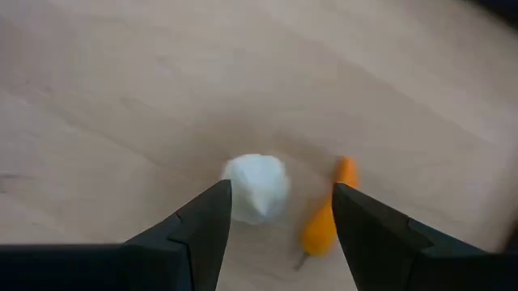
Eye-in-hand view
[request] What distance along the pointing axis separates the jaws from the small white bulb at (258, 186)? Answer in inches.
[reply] 0.6 in
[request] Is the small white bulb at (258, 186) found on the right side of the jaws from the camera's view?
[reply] no
